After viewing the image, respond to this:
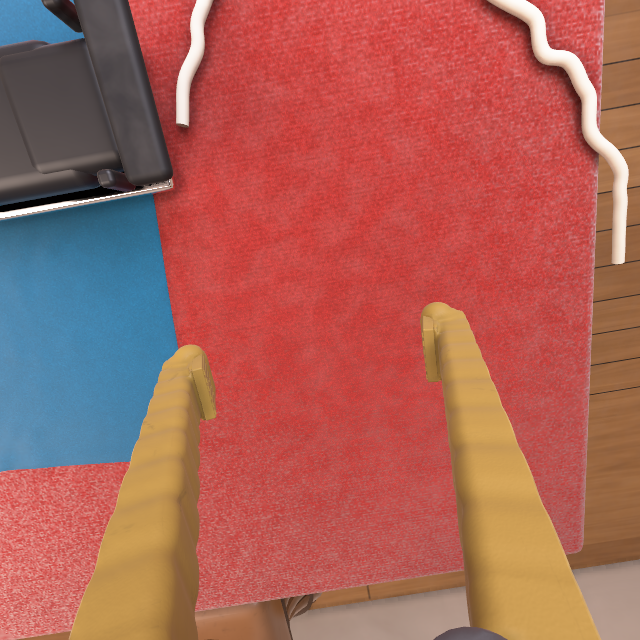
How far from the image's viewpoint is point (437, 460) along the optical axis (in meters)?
0.603

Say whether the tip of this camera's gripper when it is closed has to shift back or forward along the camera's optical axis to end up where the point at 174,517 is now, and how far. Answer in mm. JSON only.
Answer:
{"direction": "back", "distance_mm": 142}

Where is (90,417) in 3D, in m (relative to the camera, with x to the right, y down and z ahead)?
(-0.379, 0.161, 0.564)

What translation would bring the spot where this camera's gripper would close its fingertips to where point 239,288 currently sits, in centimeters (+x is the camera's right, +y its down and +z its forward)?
(-11.9, -6.9, 28.3)

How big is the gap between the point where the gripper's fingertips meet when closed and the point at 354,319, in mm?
306

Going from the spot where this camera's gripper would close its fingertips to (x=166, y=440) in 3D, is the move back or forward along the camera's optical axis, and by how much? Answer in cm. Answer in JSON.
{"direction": "back", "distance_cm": 10.8}

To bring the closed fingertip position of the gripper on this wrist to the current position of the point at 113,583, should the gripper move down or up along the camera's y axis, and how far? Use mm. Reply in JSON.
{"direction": "down", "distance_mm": 34}

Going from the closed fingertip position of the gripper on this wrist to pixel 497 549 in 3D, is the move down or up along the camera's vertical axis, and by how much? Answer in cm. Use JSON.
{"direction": "down", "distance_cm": 2.2}

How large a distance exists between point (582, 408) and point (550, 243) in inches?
11.58

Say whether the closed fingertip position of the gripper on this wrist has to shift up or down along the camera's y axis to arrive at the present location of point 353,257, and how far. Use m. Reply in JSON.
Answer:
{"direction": "up", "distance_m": 0.114}

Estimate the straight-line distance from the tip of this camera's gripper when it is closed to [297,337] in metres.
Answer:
0.307

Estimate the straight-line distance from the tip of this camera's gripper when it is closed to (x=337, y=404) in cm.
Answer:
36.0

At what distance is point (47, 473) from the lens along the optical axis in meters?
0.591

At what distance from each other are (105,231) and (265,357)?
294mm

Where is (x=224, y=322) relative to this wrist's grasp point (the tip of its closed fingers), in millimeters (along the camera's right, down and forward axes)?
(-145, -18, 296)

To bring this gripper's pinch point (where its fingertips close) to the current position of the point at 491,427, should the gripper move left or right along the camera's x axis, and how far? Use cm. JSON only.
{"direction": "right", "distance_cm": 5.3}

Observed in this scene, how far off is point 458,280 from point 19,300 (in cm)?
66.1

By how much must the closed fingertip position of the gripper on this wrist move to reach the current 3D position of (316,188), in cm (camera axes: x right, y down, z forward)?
(-0.2, -20.7, 24.9)

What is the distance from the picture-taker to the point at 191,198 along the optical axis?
48.1 cm

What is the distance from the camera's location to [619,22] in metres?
1.054
